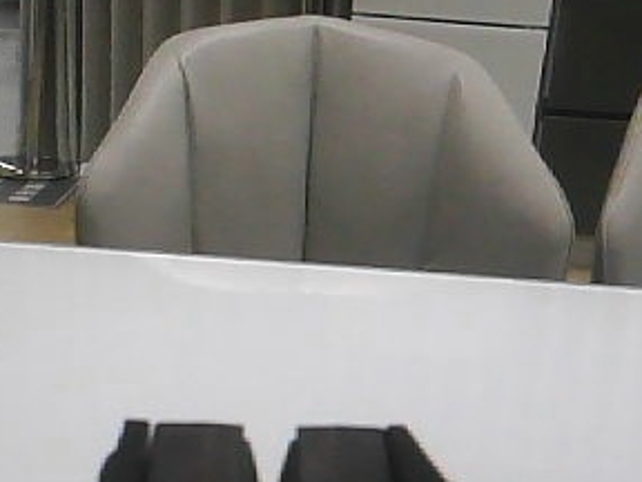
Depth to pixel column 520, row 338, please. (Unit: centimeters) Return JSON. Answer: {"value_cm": 77.2}
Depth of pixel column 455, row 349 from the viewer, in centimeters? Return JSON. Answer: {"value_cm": 73.9}
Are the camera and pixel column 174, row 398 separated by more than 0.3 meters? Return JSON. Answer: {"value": true}
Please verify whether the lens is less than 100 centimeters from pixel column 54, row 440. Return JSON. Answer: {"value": true}
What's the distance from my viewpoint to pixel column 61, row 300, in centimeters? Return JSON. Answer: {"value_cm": 76.4}
